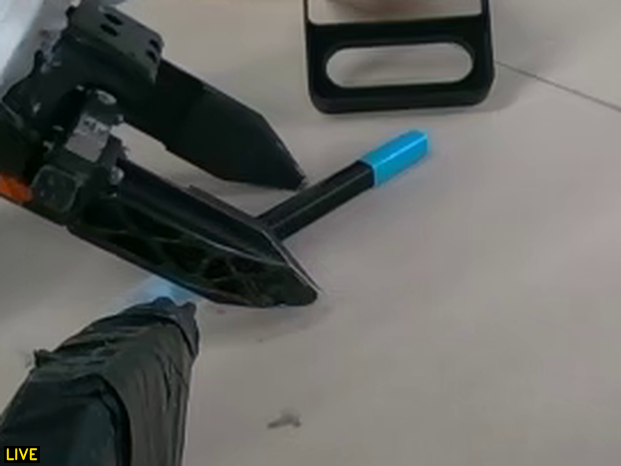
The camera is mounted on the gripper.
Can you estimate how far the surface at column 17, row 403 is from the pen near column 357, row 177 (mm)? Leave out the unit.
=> 251
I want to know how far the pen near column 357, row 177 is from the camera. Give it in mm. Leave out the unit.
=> 318
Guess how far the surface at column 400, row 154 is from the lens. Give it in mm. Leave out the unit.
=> 328
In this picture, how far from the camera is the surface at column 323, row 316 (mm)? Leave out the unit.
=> 266
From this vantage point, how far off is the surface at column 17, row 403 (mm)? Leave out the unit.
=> 72
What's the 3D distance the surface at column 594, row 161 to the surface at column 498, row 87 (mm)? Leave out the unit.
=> 71
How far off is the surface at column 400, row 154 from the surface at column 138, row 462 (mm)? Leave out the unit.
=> 261
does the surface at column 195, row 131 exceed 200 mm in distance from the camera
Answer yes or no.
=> yes
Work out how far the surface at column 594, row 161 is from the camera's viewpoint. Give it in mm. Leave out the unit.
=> 329
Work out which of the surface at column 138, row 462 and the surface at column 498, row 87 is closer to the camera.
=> surface at column 138, row 462
